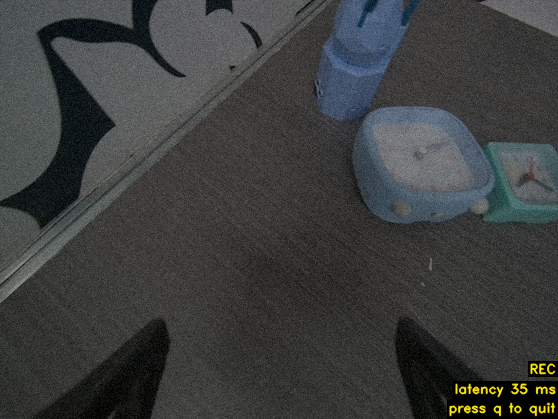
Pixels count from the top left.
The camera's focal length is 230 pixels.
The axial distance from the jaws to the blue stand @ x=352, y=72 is 15.7 centimetres.
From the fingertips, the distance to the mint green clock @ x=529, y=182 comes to 23.7 centimetres.
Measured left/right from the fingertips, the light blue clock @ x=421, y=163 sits 11.0 centimetres to the right.
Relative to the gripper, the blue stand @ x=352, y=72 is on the right.
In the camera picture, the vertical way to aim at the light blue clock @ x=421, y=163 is up.
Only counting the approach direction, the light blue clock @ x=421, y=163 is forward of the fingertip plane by 10.8 centimetres.
